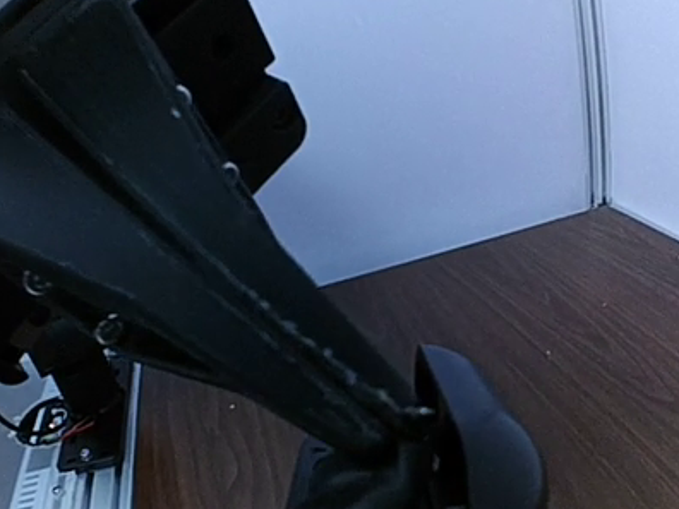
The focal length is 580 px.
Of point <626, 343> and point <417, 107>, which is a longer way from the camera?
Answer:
Point <417, 107>
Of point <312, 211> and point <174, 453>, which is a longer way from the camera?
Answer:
Point <312, 211>
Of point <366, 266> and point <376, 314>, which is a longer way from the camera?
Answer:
Point <366, 266>
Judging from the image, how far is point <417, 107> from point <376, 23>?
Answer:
12.8 cm
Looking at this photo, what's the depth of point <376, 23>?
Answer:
71.5 cm
